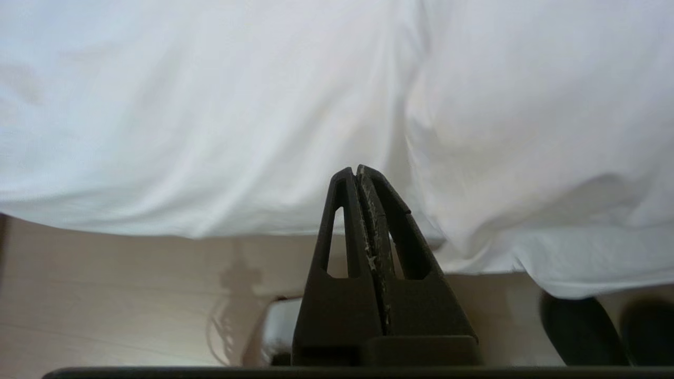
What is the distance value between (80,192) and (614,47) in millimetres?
531

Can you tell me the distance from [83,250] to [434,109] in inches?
64.25

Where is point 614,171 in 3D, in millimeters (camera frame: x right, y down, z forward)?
(132, -9, 162)

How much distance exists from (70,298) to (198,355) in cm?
71.2

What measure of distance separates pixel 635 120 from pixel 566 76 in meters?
0.035

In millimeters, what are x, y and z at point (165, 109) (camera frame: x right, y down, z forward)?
(-188, -88, 366)

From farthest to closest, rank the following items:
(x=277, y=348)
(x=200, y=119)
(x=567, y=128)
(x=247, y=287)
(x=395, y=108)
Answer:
(x=247, y=287), (x=277, y=348), (x=200, y=119), (x=395, y=108), (x=567, y=128)

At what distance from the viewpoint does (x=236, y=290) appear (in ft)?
3.448

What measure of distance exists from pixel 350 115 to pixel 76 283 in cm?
159.5

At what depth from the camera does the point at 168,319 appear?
115.7cm

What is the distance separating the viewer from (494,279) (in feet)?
2.461

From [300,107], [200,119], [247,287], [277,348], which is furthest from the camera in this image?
[247,287]

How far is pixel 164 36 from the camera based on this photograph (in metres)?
0.364

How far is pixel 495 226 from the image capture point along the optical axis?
213 mm

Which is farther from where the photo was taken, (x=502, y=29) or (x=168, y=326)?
(x=168, y=326)

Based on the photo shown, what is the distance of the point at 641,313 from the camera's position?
62.7 cm

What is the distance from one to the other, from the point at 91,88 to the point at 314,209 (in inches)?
12.25

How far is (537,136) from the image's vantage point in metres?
0.178

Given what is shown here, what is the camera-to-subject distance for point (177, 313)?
1143 mm

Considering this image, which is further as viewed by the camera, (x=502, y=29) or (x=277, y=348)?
(x=277, y=348)

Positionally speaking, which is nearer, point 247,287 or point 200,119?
point 200,119

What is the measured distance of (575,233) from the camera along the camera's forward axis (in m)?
0.264

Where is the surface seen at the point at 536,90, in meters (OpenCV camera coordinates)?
(0.099, -0.051, 0.172)
